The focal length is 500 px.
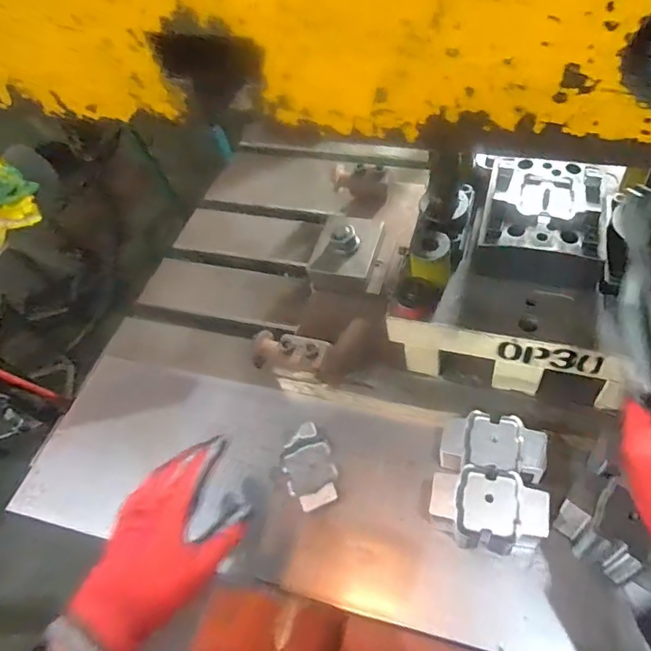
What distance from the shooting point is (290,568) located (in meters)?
0.53

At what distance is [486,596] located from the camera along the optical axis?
480 millimetres

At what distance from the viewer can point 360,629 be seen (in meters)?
0.49

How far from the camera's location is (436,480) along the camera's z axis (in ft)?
1.54

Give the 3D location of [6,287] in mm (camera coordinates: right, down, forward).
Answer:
(-931, -125, 1630)

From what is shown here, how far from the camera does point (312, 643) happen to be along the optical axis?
46.7 centimetres

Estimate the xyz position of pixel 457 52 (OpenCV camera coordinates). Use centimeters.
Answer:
(4.0, -8.3, 14.2)

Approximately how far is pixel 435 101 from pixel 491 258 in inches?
16.21

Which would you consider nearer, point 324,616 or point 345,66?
point 345,66

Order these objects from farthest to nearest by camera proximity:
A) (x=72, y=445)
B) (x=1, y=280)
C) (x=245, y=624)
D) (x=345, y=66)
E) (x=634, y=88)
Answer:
(x=1, y=280) → (x=72, y=445) → (x=245, y=624) → (x=345, y=66) → (x=634, y=88)

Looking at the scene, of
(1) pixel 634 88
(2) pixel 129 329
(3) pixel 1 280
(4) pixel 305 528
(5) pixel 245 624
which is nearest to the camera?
(1) pixel 634 88

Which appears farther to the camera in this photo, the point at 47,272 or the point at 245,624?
the point at 47,272

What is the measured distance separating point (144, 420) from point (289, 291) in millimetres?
237

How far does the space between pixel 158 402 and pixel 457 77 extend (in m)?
0.59

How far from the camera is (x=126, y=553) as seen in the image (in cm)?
41.0

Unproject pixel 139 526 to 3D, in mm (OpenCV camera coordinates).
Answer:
(-138, 151, 422)

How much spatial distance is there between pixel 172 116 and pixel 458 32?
12.0 cm

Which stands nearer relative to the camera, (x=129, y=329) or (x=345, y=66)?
(x=345, y=66)

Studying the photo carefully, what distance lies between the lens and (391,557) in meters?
0.52

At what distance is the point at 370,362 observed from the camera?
23.48 inches

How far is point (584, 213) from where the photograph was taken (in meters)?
0.46

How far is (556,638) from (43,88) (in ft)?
1.81

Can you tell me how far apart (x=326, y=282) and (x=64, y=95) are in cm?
45.5
